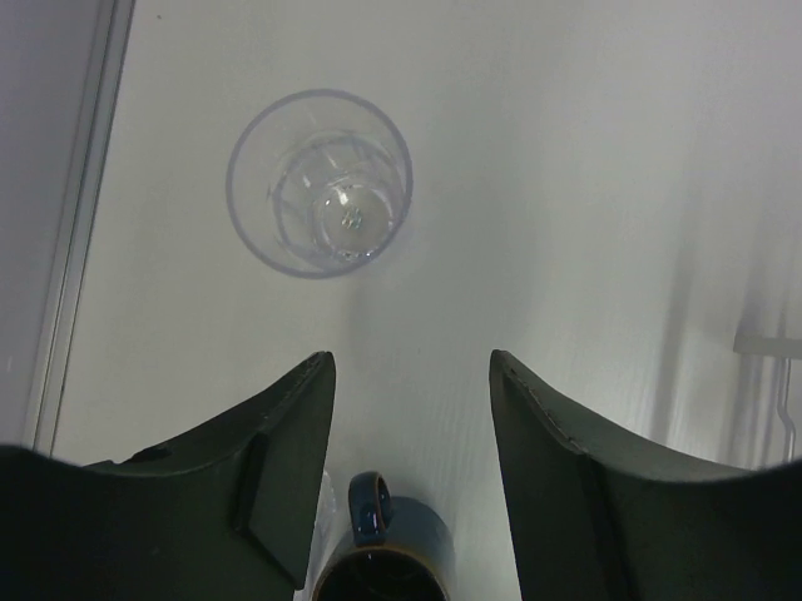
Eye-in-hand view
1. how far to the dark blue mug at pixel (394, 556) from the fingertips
0.114 meters
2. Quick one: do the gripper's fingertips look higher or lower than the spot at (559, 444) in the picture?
higher
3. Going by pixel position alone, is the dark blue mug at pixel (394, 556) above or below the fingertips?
below
